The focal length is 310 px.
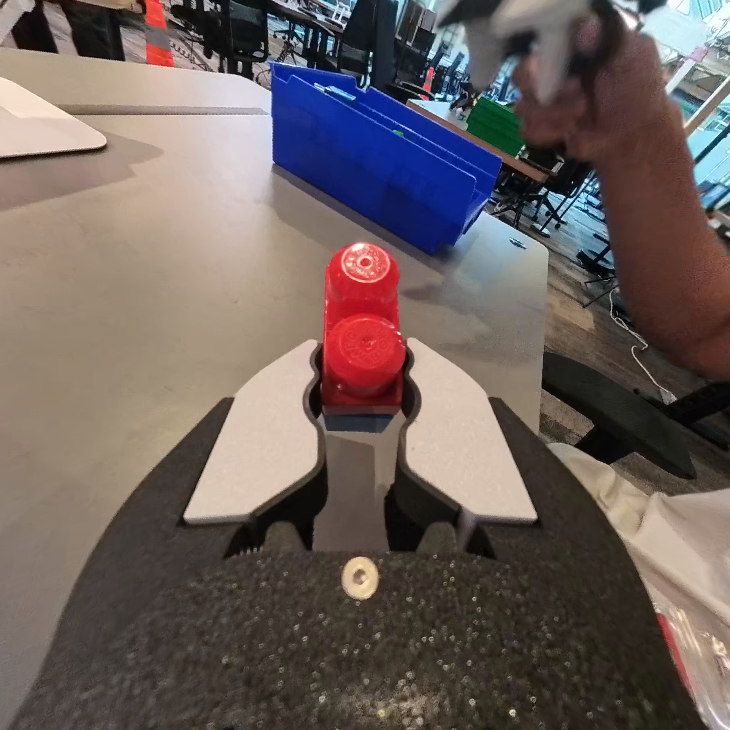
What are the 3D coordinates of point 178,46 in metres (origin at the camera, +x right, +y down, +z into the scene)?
(-1.873, -3.195, 3.076)

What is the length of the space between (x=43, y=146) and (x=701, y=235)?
2.038ft

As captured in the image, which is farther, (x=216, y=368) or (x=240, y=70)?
(x=240, y=70)

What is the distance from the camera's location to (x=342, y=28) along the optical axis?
3.108 metres

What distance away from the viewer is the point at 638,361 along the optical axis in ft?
7.031

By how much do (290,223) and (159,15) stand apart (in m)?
1.675

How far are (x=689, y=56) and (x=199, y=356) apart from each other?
6.794 m

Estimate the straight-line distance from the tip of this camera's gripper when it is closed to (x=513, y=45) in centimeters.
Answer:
29.6

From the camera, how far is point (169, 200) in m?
0.298

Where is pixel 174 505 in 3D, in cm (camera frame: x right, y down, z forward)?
(-3.9, 2.9, 6.4)

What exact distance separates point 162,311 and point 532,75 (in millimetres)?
344

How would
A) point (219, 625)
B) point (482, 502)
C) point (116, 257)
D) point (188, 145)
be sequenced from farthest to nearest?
point (188, 145), point (116, 257), point (482, 502), point (219, 625)

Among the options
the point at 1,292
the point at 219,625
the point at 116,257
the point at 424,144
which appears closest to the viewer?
the point at 219,625

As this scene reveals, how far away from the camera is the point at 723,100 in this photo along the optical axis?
12.538 ft

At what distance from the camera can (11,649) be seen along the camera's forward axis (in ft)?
0.341

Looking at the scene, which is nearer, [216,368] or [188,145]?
[216,368]

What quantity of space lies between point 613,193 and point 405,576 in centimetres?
39.8

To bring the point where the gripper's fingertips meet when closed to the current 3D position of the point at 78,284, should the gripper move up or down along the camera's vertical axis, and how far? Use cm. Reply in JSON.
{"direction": "up", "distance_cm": 4.4}

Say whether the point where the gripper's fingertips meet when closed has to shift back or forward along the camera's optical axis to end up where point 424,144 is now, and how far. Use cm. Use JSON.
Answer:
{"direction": "forward", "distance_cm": 35.9}

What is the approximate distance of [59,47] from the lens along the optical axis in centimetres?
229.3

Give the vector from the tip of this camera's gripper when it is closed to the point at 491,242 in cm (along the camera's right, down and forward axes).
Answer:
(21.8, -20.0, 38.1)

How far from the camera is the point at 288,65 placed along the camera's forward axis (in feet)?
1.238

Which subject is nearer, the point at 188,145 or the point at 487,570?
the point at 487,570

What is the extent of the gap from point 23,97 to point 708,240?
2.322 ft

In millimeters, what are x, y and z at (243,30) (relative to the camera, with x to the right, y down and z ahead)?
(-859, -2361, 2165)

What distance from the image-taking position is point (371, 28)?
2.774 meters

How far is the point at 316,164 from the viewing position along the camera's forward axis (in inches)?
15.85
